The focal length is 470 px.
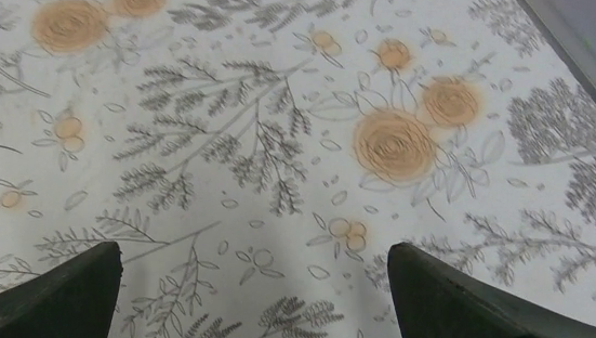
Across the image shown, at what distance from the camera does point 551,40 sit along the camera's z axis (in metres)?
0.28

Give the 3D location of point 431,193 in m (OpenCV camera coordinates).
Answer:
(0.061, 0.012, 0.222)

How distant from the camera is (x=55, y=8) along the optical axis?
0.818 feet

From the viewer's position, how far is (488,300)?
0.322ft

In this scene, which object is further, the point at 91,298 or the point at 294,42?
the point at 294,42

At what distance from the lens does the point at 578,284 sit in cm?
20.9

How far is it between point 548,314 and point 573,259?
14.2 cm

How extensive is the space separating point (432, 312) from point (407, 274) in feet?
0.06

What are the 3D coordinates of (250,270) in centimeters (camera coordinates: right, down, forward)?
(-2.1, 4.3, 19.5)

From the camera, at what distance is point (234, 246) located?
199 millimetres

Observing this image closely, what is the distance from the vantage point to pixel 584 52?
0.896 ft

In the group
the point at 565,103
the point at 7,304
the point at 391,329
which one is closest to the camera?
the point at 7,304

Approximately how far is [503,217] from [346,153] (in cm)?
7.6

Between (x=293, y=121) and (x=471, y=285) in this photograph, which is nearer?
(x=471, y=285)

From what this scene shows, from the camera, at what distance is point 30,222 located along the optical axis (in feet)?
0.63

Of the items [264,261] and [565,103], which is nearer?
[264,261]

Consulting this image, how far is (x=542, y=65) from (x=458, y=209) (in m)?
0.10

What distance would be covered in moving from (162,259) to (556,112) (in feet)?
0.68

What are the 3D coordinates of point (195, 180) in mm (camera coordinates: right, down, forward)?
(-47, 5, 211)

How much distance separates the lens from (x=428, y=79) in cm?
25.3

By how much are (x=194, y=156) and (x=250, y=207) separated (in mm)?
37

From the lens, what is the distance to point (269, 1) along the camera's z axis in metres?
0.27

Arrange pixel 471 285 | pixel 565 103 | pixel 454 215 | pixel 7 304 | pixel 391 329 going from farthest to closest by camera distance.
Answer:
pixel 565 103 → pixel 454 215 → pixel 391 329 → pixel 471 285 → pixel 7 304
